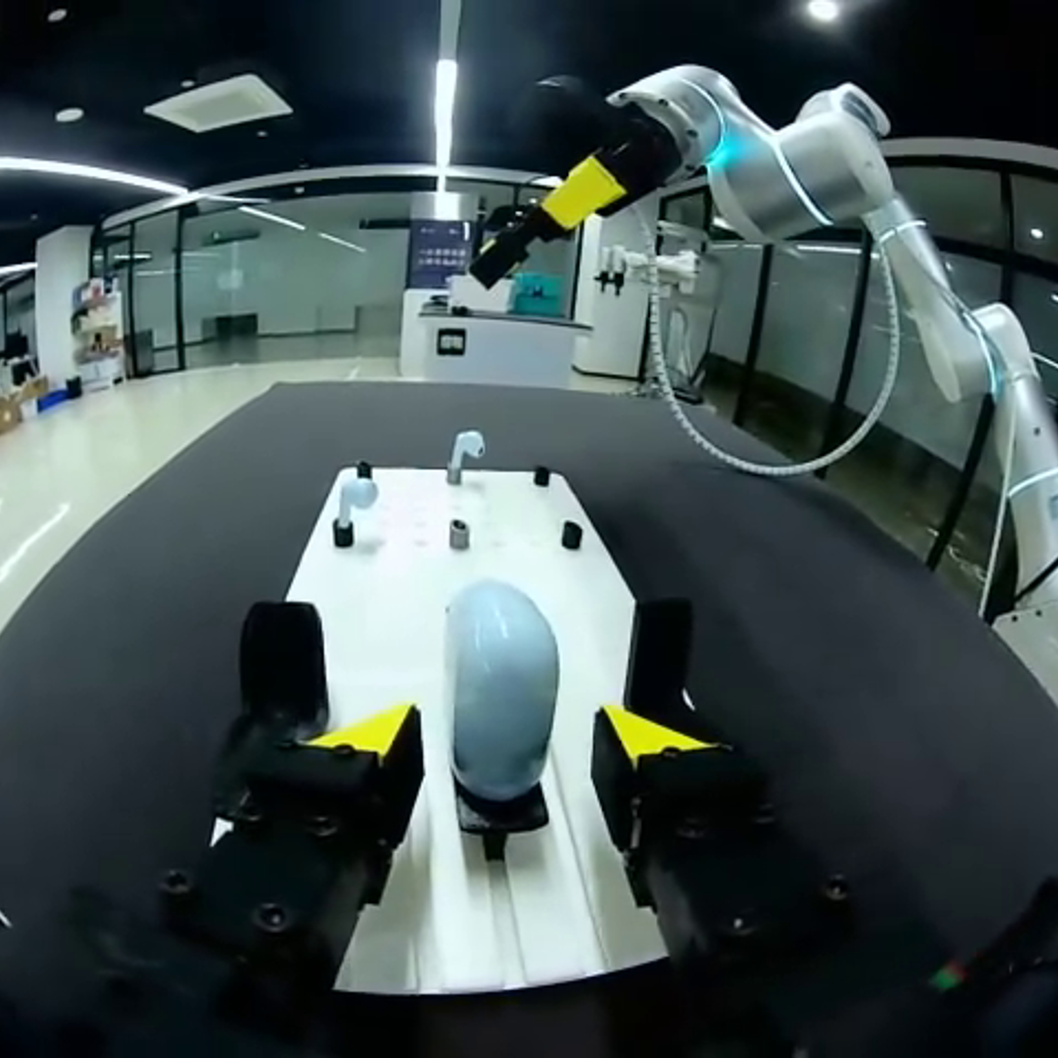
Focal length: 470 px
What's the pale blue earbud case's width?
2.2 cm

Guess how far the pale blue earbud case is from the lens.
8.6 cm

